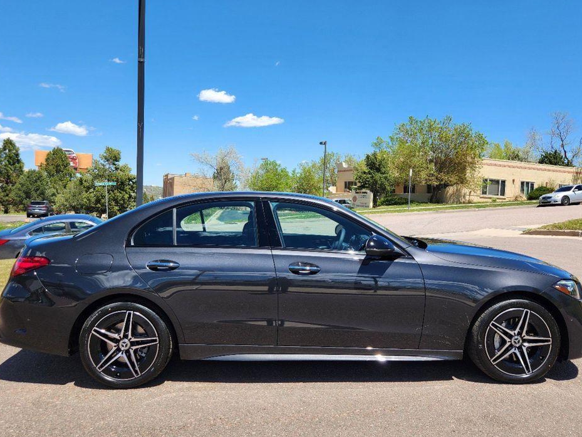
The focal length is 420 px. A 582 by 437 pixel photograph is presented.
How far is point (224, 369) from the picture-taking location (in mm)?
3786

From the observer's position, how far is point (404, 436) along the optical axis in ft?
8.78

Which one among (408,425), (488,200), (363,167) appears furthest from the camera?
(363,167)

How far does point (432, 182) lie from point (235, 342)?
3992 centimetres

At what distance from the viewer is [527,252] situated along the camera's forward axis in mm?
10415

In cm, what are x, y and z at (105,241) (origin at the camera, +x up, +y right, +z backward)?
(-19, -152, -343)

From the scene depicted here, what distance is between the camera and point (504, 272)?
340 centimetres

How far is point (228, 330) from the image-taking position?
335cm

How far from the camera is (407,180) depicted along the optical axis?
138 feet

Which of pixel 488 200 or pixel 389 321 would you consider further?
pixel 488 200

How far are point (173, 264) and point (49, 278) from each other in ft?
3.24

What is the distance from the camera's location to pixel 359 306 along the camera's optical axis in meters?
3.31

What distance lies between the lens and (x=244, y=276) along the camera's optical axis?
3.31 metres

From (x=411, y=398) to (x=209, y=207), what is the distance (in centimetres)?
222

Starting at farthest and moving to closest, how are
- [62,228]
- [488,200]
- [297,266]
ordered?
[488,200]
[62,228]
[297,266]

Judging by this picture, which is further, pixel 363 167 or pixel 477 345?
pixel 363 167

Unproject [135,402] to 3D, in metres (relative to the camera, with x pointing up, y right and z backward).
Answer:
(-1.37, -1.16, -3.15)

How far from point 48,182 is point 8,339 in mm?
68487

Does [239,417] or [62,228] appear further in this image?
[62,228]

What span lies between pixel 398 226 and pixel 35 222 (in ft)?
48.5

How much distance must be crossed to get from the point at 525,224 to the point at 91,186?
3660 centimetres

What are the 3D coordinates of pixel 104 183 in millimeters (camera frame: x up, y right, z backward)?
(1206, -6392, -14413)

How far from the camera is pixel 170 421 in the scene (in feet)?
9.39
